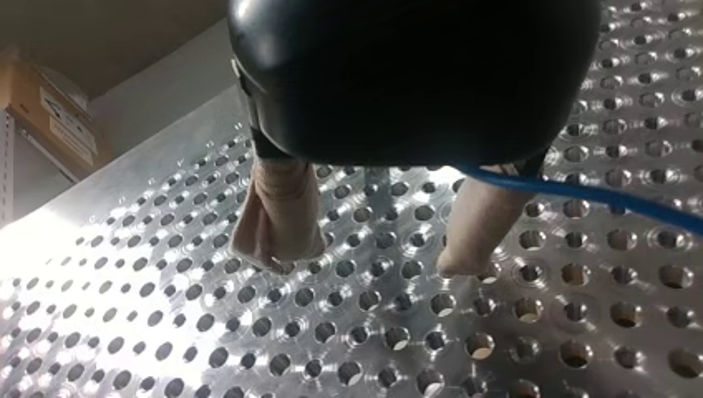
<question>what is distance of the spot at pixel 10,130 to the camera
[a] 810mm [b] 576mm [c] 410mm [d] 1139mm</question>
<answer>d</answer>
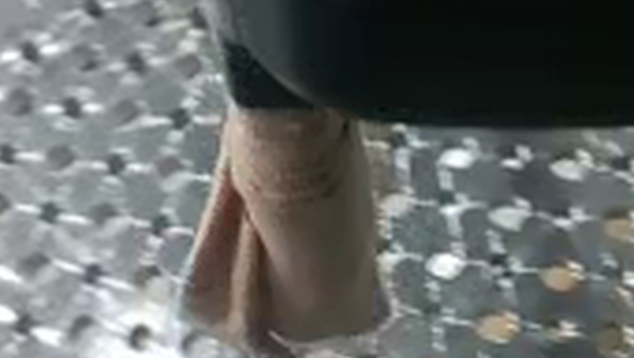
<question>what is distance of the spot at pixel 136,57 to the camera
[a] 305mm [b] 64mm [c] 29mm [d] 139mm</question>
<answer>a</answer>
